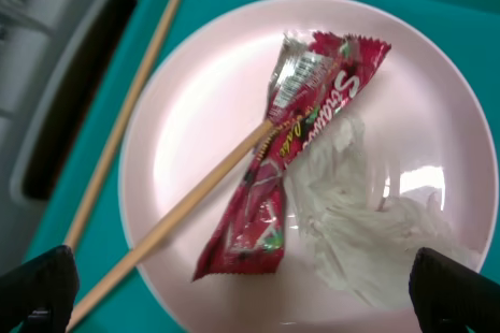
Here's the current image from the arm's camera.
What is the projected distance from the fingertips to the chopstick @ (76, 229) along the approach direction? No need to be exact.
~11 centimetres.
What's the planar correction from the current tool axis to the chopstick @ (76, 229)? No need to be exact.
Left 11 centimetres, down 8 centimetres.
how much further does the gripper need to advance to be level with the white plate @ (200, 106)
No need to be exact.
~13 centimetres.
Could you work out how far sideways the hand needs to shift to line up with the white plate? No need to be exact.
Left 3 centimetres.
